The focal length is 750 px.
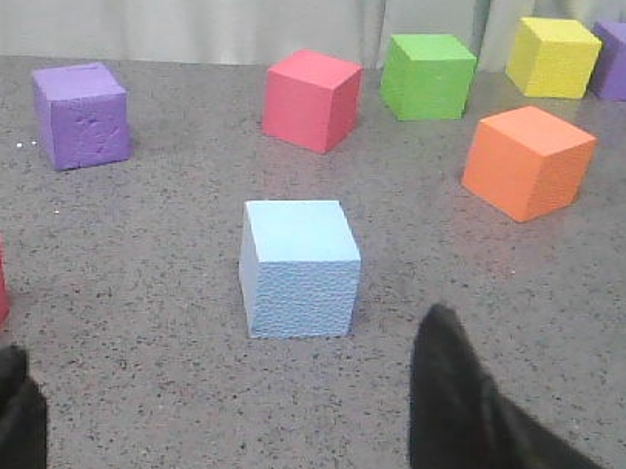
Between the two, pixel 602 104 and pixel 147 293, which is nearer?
pixel 147 293

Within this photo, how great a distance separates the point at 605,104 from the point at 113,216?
1.653ft

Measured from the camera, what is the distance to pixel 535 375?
0.448m

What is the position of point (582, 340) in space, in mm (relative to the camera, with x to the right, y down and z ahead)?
(162, 64, 478)

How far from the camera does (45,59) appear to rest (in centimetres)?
72.5

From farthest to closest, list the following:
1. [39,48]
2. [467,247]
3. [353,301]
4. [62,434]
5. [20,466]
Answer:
1. [39,48]
2. [467,247]
3. [353,301]
4. [62,434]
5. [20,466]

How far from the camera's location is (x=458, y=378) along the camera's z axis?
10.0 cm

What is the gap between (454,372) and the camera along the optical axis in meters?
0.101

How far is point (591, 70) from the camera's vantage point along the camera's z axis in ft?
2.489

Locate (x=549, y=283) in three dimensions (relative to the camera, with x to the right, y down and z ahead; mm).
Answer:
(157, 32, 523)

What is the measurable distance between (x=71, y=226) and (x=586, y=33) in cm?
53.0

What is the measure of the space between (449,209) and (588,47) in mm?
274

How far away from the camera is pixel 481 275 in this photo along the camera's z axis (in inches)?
20.50

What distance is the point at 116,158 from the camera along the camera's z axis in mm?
582

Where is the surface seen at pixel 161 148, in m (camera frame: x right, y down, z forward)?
(-0.124, -0.070, 0.609)

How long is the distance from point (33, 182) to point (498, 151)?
34.7 cm

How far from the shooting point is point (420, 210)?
0.578 metres

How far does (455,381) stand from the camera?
0.328 ft

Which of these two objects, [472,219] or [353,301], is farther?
[472,219]

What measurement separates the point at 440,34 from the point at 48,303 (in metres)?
0.506

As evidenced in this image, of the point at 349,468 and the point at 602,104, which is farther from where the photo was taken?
the point at 602,104

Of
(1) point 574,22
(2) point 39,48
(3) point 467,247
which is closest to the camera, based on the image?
(3) point 467,247

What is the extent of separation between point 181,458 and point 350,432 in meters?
0.089
